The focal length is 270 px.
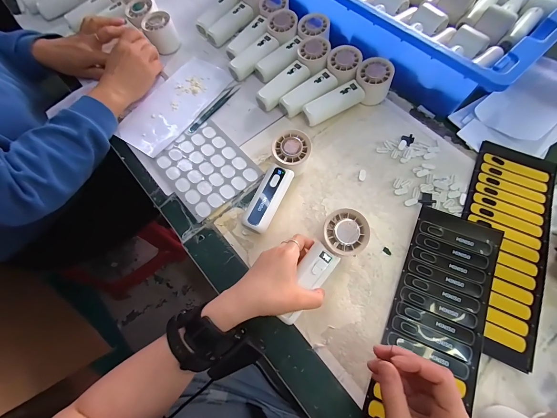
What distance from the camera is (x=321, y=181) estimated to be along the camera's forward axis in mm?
428

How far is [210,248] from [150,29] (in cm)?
47.0

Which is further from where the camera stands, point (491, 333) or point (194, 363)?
point (491, 333)

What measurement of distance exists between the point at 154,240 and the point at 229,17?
2.523ft

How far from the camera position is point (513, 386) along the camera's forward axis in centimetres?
31.2

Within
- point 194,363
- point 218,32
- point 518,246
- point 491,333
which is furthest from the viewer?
point 218,32

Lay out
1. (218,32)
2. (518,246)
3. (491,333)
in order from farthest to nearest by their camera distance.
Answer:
(218,32)
(518,246)
(491,333)

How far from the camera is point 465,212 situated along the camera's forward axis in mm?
395

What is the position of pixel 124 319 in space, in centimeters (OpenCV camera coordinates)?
(-60.3, 43.4, 105.9)

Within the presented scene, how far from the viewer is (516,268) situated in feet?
1.198

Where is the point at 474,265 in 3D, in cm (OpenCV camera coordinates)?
(26.1, 7.5, 36.1)

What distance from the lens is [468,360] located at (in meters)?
0.319

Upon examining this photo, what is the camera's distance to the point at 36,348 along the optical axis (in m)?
0.536

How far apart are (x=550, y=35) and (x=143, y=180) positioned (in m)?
0.689

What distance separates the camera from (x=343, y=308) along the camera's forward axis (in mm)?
352

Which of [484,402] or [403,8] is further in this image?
[403,8]

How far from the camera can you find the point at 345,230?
32.6 cm

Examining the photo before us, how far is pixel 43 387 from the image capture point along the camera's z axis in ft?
1.699

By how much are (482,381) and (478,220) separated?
0.671 feet

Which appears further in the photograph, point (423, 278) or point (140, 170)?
point (140, 170)

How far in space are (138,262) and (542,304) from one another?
125.2 cm

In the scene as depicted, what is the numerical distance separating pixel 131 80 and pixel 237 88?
18.5 cm

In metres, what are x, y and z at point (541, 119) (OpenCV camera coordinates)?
(0.463, -0.158, 0.478)
